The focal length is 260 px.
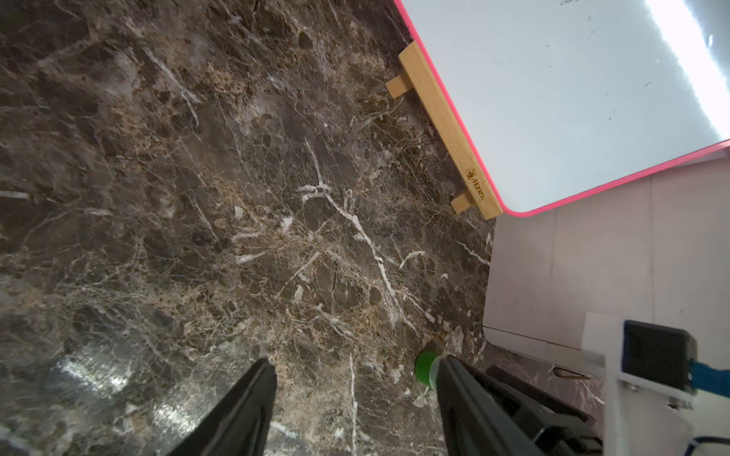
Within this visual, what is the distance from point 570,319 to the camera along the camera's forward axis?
0.265m

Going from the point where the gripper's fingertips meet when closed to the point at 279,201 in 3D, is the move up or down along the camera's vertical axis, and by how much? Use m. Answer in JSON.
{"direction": "up", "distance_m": 0.071}

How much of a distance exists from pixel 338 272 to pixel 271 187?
0.096m

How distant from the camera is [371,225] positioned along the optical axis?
27.0 cm

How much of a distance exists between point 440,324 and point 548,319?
0.115 m

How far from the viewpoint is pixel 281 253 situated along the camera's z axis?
0.734 feet

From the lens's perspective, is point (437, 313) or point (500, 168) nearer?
point (500, 168)

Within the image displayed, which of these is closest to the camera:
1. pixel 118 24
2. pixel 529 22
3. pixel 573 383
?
pixel 118 24

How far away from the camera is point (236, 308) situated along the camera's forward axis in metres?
0.203

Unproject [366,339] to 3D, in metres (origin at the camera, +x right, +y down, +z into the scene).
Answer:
(0.010, 0.105, 0.255)

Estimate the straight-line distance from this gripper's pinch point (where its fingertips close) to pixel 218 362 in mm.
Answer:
151

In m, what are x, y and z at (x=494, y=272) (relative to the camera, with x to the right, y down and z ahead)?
(0.190, 0.059, 0.352)

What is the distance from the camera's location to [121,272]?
173mm

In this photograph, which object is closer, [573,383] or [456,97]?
[456,97]

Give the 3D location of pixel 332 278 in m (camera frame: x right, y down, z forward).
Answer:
(-0.023, 0.046, 0.244)

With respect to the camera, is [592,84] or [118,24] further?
[592,84]

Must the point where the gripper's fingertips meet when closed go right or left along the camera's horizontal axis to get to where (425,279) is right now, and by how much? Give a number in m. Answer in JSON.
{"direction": "right", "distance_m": 0.080}

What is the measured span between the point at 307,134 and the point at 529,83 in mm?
212

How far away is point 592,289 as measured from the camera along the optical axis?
26.0 centimetres

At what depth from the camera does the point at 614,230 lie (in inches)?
10.36

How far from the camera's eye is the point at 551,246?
1.013 feet

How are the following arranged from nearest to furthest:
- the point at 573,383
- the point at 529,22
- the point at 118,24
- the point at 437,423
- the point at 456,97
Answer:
the point at 118,24 → the point at 529,22 → the point at 456,97 → the point at 437,423 → the point at 573,383

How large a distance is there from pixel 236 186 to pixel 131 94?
0.298 feet

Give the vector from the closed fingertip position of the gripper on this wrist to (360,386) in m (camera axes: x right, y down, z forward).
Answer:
(0.004, 0.093, 0.151)

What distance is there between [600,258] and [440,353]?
0.193 metres

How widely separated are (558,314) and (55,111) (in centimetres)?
45.6

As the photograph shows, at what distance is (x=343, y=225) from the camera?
0.835 feet
